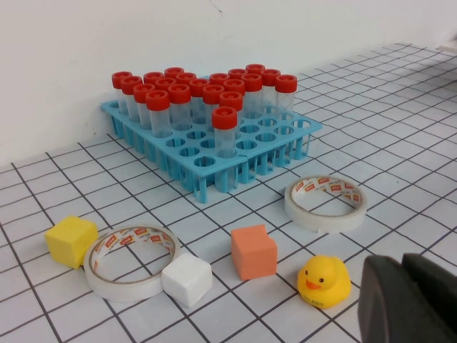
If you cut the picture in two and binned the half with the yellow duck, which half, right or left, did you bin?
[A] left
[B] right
[B] right
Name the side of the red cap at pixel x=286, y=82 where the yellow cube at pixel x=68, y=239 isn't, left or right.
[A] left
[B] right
[B] right
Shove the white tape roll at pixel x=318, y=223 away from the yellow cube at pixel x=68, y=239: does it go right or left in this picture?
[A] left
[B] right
[B] right
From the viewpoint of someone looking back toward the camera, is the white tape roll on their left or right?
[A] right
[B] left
[B] left
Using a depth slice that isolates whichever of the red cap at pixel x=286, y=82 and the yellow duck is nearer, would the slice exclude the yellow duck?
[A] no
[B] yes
[A] no
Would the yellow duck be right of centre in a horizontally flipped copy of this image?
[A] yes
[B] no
[B] no
